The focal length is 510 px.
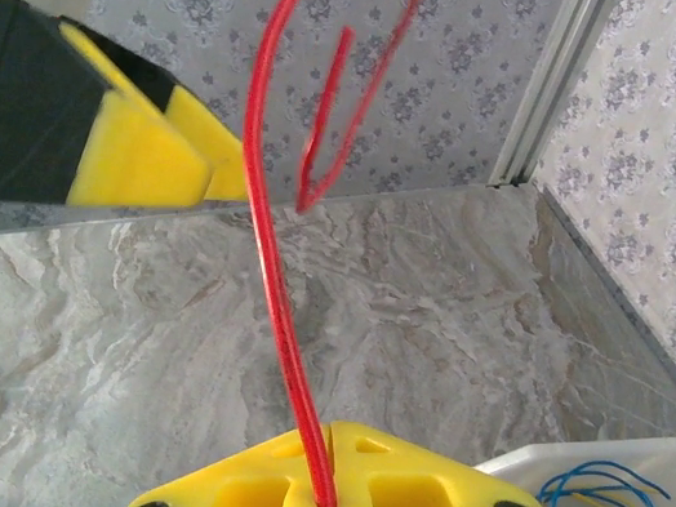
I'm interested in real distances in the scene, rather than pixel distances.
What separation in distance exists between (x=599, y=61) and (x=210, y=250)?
0.488 meters

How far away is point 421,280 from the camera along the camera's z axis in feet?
1.829

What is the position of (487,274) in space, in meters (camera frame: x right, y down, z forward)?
(0.168, 0.023, 0.572)

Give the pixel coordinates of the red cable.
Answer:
(263, 244)

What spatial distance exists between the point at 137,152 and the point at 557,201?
62.8cm

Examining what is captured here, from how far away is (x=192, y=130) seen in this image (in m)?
0.235

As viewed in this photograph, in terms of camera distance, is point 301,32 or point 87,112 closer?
point 87,112

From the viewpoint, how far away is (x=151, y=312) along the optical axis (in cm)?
49.8

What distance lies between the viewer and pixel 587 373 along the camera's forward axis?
49.7cm

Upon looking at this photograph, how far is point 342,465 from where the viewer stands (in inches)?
2.90

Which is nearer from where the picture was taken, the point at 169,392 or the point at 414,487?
the point at 414,487

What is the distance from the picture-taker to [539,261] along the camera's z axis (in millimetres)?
593

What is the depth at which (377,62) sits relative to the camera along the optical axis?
566mm

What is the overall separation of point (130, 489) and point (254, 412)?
0.113 metres

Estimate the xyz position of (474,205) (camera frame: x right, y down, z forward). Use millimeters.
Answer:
(173, -61, 648)

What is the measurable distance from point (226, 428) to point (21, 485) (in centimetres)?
16.1

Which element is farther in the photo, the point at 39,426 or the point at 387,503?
the point at 39,426

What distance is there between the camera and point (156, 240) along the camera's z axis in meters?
0.562
